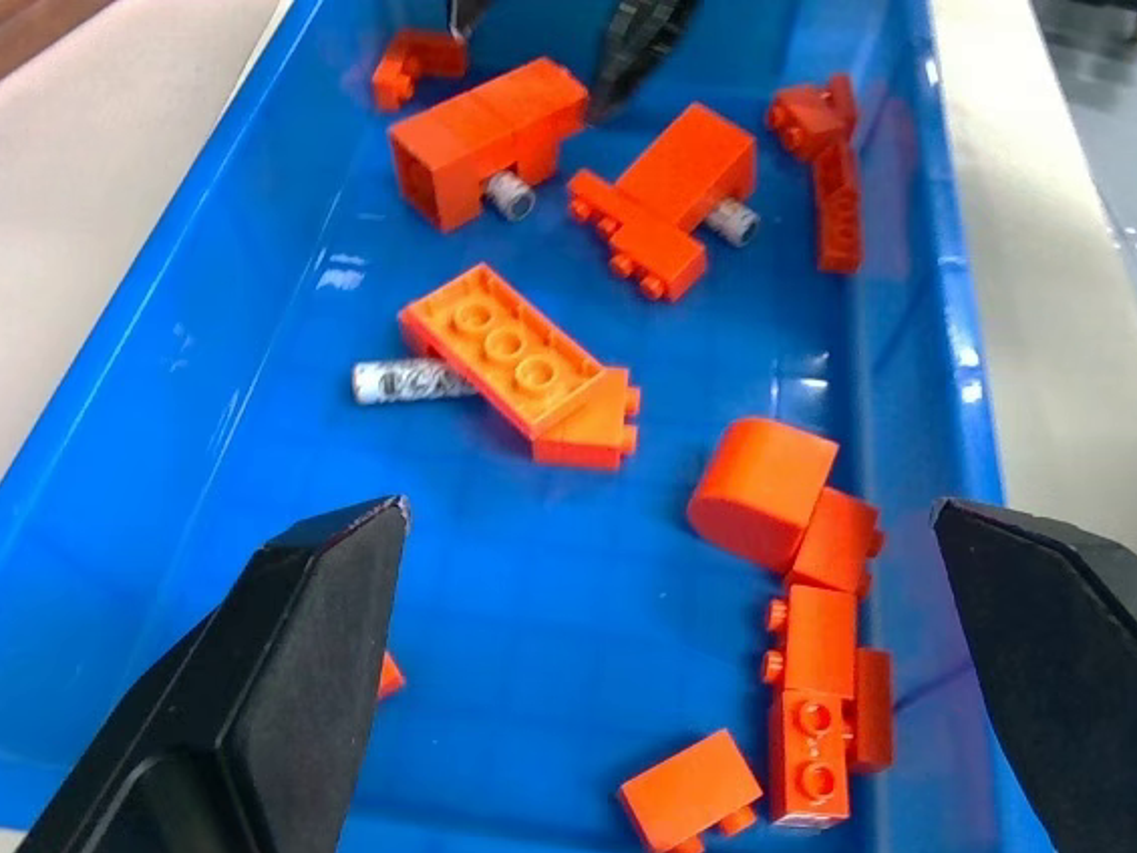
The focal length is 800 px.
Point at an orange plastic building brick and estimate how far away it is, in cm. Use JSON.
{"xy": [703, 785], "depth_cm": 18.1}
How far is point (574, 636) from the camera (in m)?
0.214
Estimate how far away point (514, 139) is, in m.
0.281
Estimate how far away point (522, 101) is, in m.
0.288
